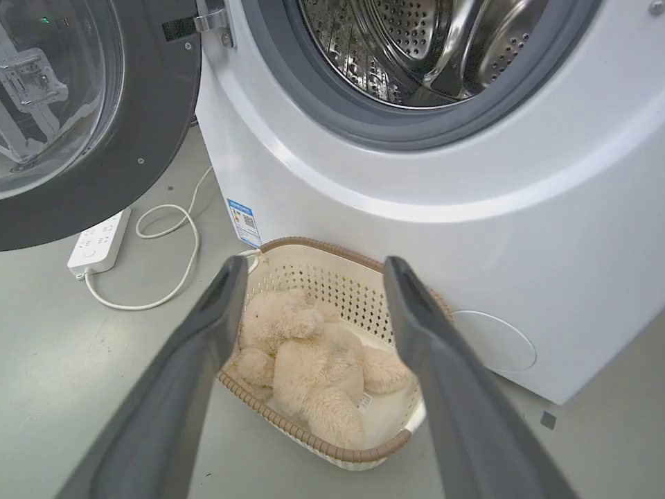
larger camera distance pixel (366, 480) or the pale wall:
pale wall not visible
measured depth of the white power strip:
74.0 centimeters
the door located at (156, 104) depth:
38.8 centimeters
pixel (313, 84)-the steel drum located at (418, 48) closer to camera:
pixel (313, 84)
pixel (344, 431) vs pixel (226, 168) nearer:
pixel (344, 431)
